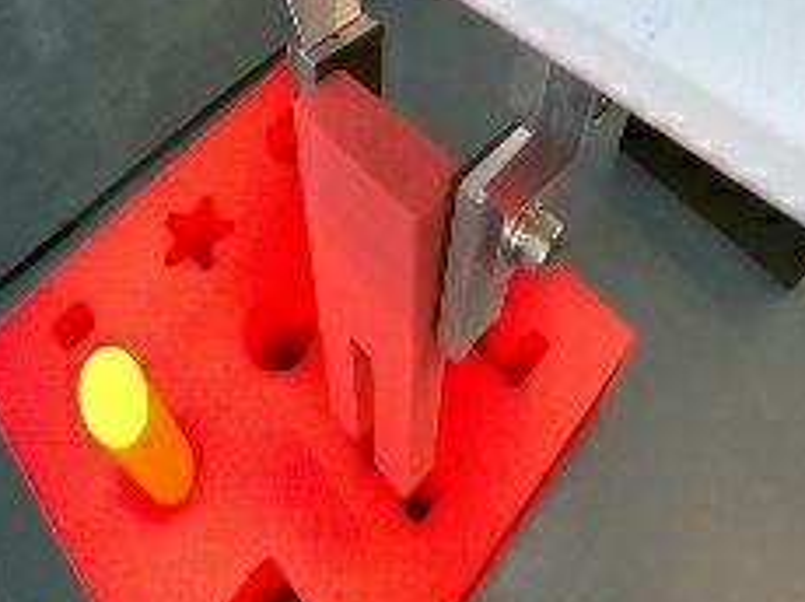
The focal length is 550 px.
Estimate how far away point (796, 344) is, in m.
0.298
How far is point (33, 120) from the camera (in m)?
0.338
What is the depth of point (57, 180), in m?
0.348
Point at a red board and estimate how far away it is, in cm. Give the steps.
Pixel: (281, 498)
Edges: (37, 291), (462, 594)
Size in the image = √((462 − 37)² + (594 − 291)²) = 522 px
Physical size ≈ 23.6 cm
Distance = focal length × physical size / size in the image = 550 × 23.6 / 522 = 24.9 cm
